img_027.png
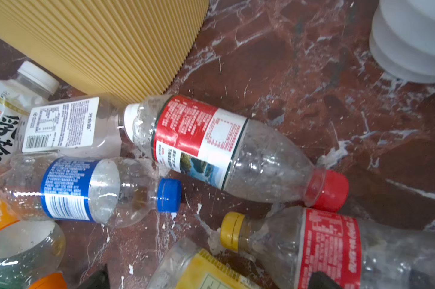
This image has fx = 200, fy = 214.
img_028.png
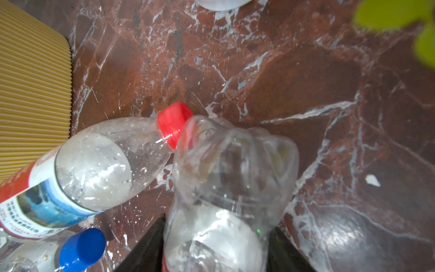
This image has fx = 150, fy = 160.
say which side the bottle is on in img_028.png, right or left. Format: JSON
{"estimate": "left"}
